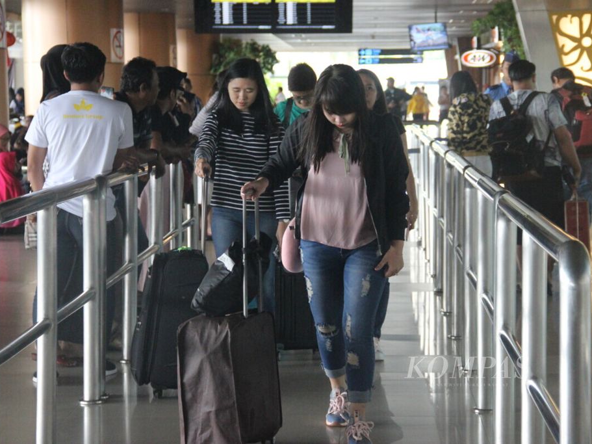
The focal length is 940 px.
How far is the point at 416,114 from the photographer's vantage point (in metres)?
29.7

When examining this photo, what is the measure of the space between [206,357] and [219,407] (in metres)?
0.17

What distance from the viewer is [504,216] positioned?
10.1ft

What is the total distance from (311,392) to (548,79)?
774 cm

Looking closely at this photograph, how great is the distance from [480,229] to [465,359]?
1006 mm

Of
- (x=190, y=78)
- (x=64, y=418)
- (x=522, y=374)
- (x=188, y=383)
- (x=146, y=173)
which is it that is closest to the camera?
(x=522, y=374)

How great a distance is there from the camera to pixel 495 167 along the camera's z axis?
242 inches

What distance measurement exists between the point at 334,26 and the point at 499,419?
6708 mm

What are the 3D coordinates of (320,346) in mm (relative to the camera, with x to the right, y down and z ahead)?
(93, 470, 3533)

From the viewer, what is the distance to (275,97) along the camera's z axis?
98.5ft

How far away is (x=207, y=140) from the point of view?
4304 millimetres

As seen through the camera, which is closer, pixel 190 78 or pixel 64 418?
pixel 64 418

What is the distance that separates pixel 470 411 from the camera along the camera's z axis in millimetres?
3989

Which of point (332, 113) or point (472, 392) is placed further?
point (472, 392)

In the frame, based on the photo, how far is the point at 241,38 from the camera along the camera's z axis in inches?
1134

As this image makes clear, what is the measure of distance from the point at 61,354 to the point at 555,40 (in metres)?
8.25

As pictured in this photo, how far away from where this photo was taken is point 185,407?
10.5 feet

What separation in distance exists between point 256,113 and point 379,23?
23.0m

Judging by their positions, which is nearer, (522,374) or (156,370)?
(522,374)

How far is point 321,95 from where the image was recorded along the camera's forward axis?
3275mm

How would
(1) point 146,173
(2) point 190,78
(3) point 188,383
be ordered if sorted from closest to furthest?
(3) point 188,383 → (1) point 146,173 → (2) point 190,78

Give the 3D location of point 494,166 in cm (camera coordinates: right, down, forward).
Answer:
(131, -37, 616)

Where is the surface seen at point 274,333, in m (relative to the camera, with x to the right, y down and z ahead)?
(-0.08, 0.39, 3.29)
